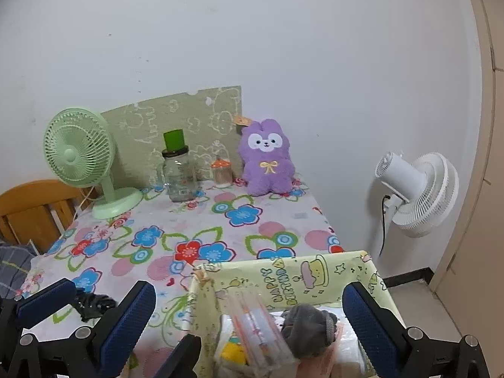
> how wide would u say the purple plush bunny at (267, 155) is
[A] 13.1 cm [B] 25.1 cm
A
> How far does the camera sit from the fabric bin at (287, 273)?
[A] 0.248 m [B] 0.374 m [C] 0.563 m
A
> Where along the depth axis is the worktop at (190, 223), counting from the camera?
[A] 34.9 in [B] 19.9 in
B
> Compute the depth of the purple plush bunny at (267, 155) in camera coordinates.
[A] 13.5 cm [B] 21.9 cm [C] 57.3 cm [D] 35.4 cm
C
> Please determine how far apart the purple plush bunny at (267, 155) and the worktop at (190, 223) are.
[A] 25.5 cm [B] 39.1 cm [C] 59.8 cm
A
